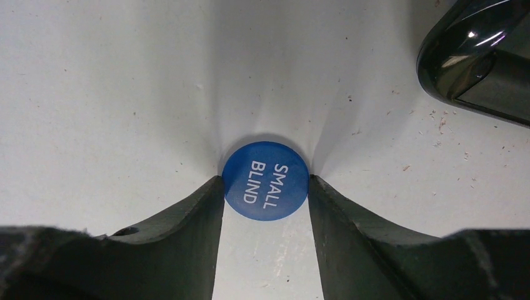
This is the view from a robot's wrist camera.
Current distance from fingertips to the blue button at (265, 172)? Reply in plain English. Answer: The Euclidean distance from the gripper fingertips to the blue button at (265, 172) is 0.8 cm.
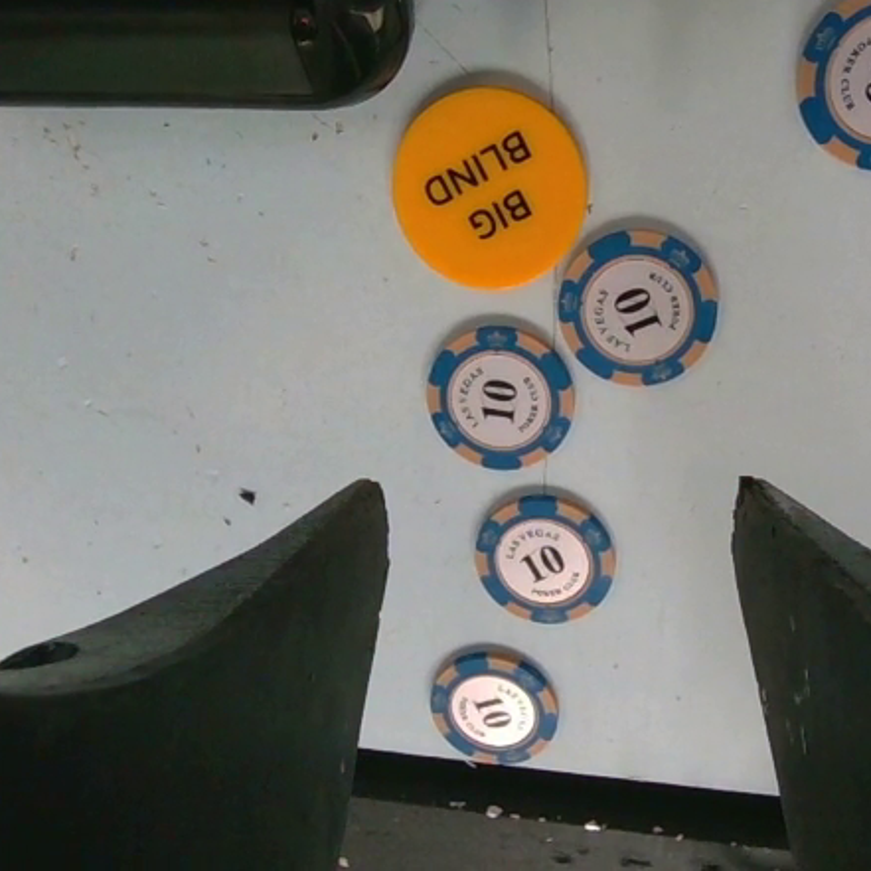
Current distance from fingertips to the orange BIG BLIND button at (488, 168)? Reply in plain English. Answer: The Euclidean distance from the gripper fingertips to the orange BIG BLIND button at (488, 168) is 9.5 cm.
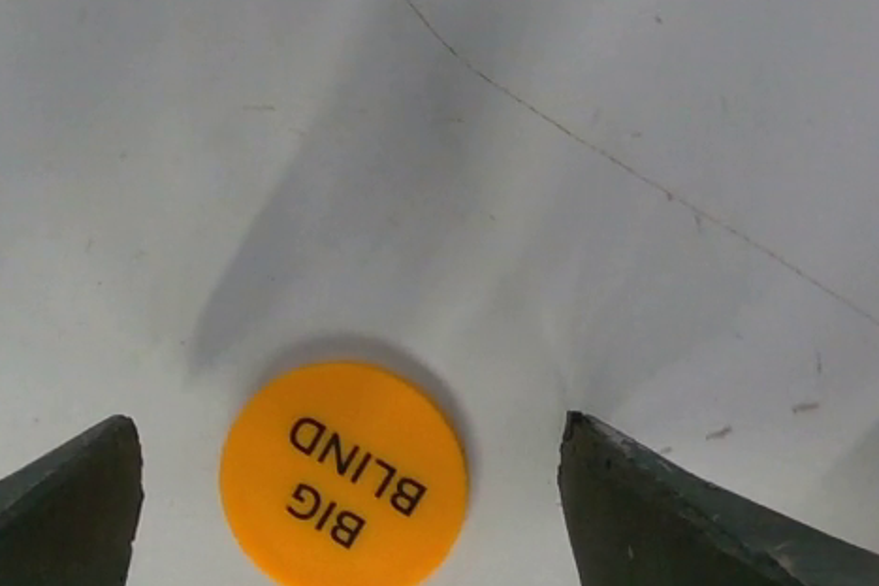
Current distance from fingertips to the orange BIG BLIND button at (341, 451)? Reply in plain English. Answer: The Euclidean distance from the gripper fingertips to the orange BIG BLIND button at (341, 451) is 0.9 cm.
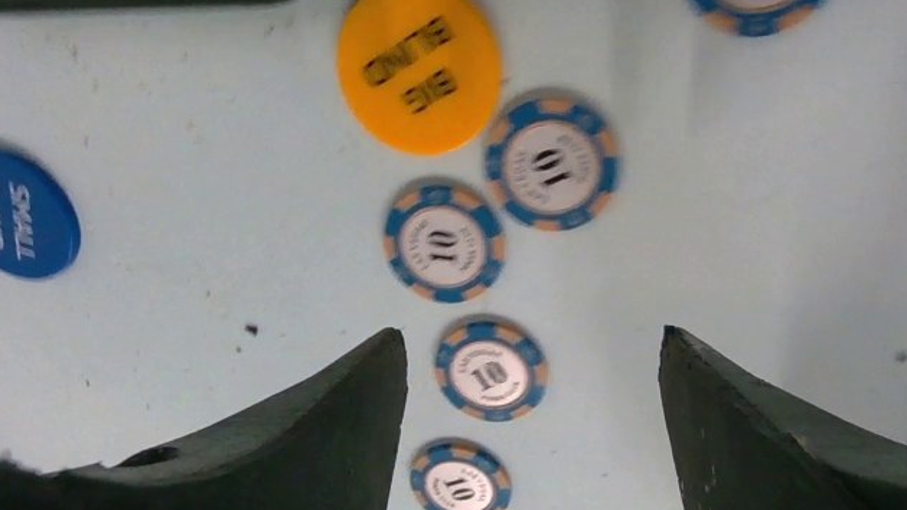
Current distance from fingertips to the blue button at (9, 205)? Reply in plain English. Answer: The Euclidean distance from the gripper fingertips to the blue button at (9, 205) is 20.1 cm.
